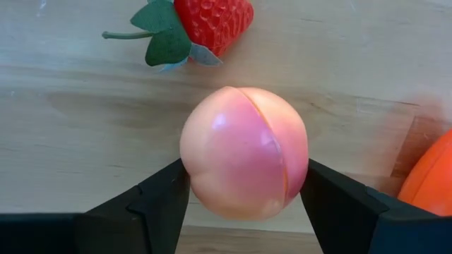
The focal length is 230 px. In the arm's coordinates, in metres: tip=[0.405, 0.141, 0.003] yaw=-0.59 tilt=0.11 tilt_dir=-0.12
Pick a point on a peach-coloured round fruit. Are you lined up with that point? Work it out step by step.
Peach-coloured round fruit: pixel (243, 159)
Going straight down, the gripper lands at: (249, 168)
Error right in the image: about -0.008 m
Error up in the image: about 0.017 m
Image right, in the arm's axes = (cos(yaw), sin(yaw)) = (cos(-0.59), sin(-0.59)) = (0.831, -0.556)
Image up, in the arm's axes = (-sin(yaw), cos(yaw)) = (0.556, 0.831)
Move = error right * image right + error up * image up = -0.008 * (0.831, -0.556) + 0.017 * (0.556, 0.831) = (0.003, 0.019) m
New position = tip + move = (0.405, 0.141) + (0.003, 0.019) = (0.408, 0.160) m
Distance to move = sqrt(0.003^2 + 0.019^2) = 0.019 m
Lined up (within 0.02 m)? 0.019 < 0.02, so yes
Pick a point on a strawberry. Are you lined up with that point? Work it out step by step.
Strawberry: pixel (211, 20)
Going straight down, the gripper lands at: (249, 168)
Error right in the image: about -0.016 m
Error up in the image: about 0.062 m
Image right, in the arm's axes = (cos(yaw), sin(yaw)) = (cos(-0.59), sin(-0.59)) = (0.831, -0.556)
Image up, in the arm's axes = (-sin(yaw), cos(yaw)) = (0.556, 0.831)
Move = error right * image right + error up * image up = -0.016 * (0.831, -0.556) + 0.062 * (0.556, 0.831) = (0.021, 0.060) m
New position = tip + move = (0.405, 0.141) + (0.021, 0.060) = (0.426, 0.201) m
Distance to move = sqrt(0.021^2 + 0.060^2) = 0.064 m
Lined up (within 0.02 m)? 0.064 >= 0.02, so no
